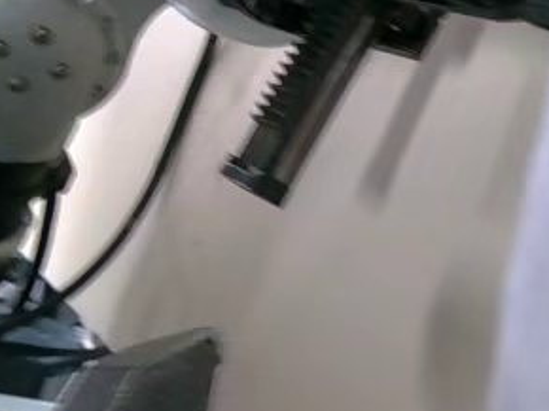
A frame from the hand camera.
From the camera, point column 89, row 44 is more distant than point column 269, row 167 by 6.4 cm.
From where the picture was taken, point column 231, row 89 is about 27.8 cm away.
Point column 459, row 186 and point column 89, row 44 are 10.4 cm apart.
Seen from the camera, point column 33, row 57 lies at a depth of 20.1 cm.
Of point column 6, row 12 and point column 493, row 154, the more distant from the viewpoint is point column 6, row 12.
